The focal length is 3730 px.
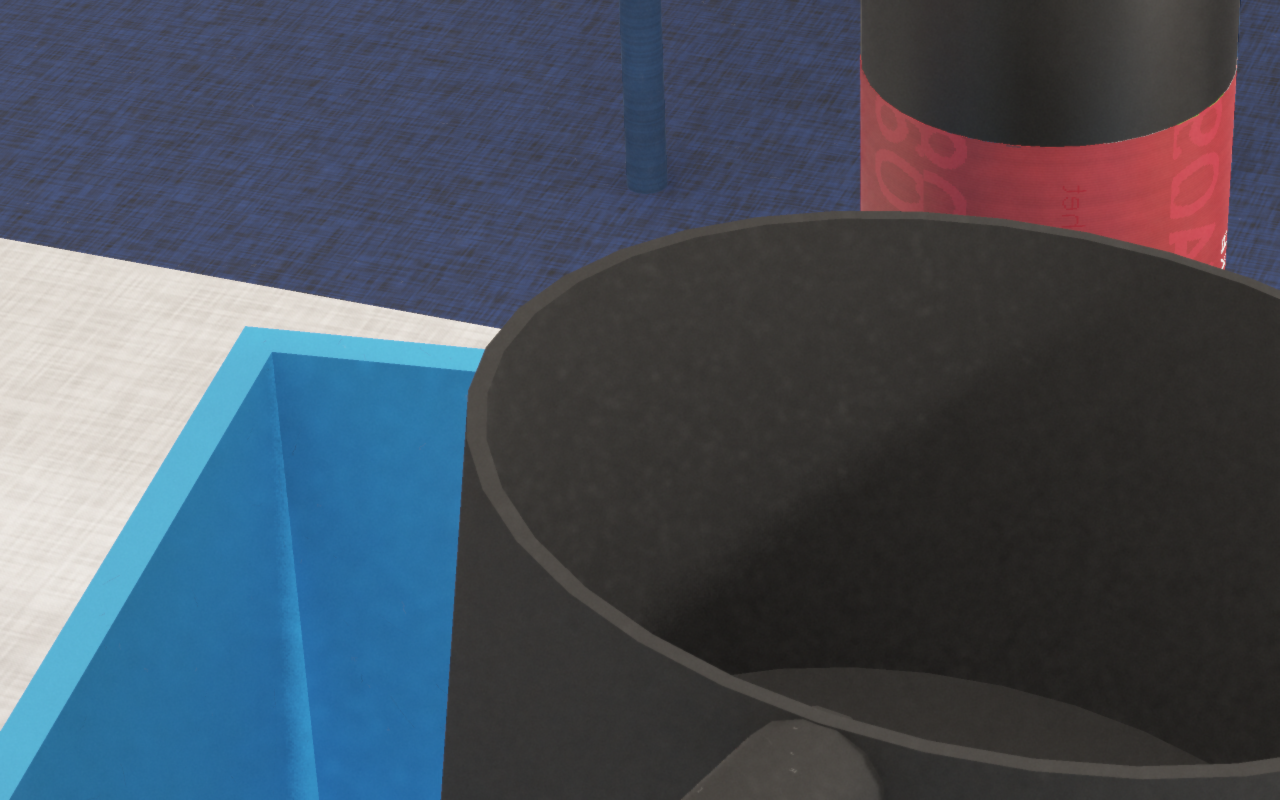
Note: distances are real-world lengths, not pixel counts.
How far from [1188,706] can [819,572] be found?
0.070m

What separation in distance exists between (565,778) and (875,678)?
0.154 meters

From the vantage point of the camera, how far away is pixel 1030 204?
73.4 cm

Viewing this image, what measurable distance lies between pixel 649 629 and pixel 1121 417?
9.2 cm

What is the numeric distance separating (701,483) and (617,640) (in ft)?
0.449

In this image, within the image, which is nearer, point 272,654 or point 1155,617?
point 1155,617

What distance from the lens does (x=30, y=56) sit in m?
2.726

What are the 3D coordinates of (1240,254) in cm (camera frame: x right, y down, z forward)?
(39.1, -9.5, 243.1)

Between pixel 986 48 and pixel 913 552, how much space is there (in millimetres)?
106

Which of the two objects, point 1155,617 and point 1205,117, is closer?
point 1155,617

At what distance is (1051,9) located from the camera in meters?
0.710

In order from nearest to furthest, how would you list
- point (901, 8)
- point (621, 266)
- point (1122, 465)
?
1. point (621, 266)
2. point (1122, 465)
3. point (901, 8)

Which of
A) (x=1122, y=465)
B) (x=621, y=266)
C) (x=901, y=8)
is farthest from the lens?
(x=901, y=8)

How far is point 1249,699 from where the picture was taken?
660mm

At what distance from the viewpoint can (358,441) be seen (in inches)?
29.02

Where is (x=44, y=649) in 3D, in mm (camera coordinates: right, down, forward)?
(-136, 57, 853)

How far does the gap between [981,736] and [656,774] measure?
158 millimetres

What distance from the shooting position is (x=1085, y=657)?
0.678 metres

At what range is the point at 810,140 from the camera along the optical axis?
2.579 m

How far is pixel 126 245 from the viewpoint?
2.492m

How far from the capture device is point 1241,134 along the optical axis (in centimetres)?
256.5

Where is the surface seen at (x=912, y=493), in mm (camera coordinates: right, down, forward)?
(49, 17, 670)
